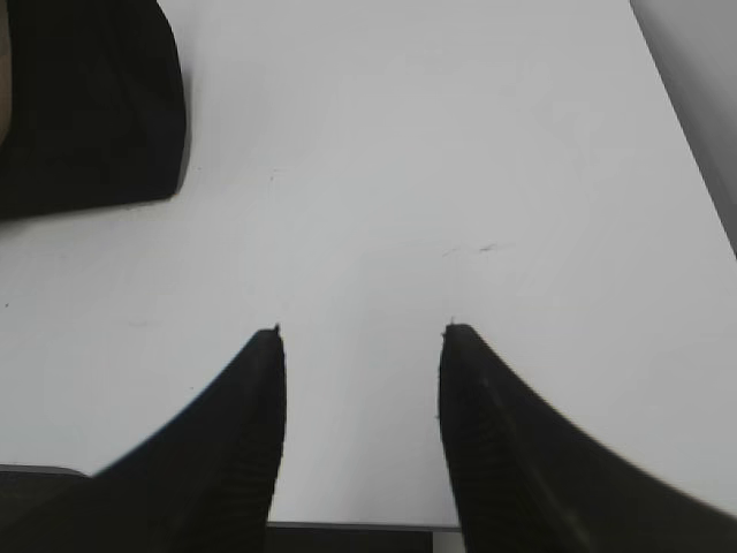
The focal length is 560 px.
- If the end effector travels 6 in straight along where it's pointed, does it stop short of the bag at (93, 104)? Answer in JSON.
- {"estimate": true}
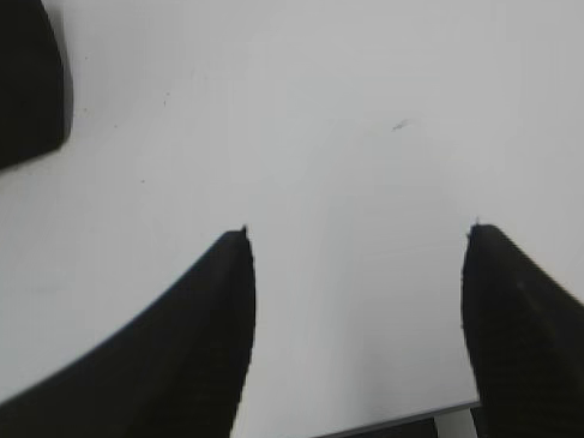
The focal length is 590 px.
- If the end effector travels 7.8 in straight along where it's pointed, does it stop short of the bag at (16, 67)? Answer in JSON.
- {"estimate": true}
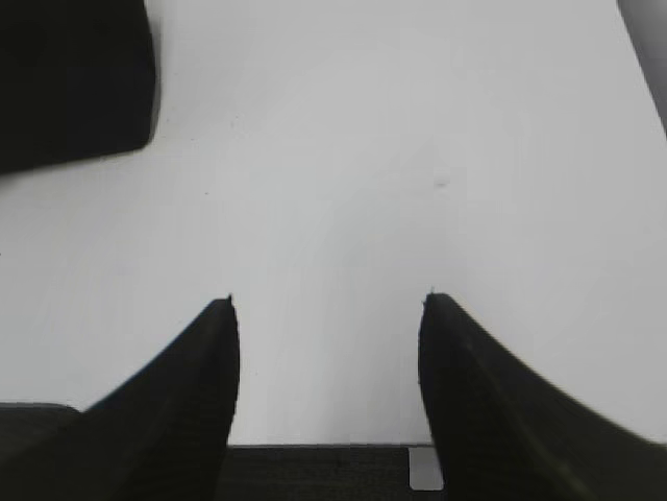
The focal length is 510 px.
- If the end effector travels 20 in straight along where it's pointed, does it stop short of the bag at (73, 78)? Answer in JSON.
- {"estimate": false}
